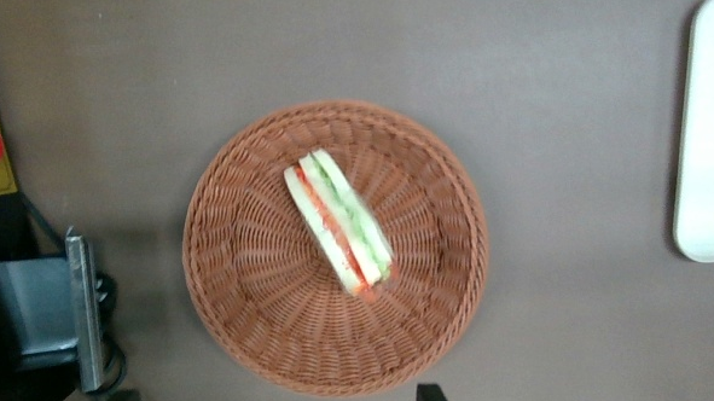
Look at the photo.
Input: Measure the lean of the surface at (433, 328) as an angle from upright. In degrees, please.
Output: 30
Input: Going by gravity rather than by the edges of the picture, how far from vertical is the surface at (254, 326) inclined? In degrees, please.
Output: 35
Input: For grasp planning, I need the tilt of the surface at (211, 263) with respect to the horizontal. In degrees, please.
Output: 58
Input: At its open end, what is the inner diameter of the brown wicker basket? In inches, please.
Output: 10.8
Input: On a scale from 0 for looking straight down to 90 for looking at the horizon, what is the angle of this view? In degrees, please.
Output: 8
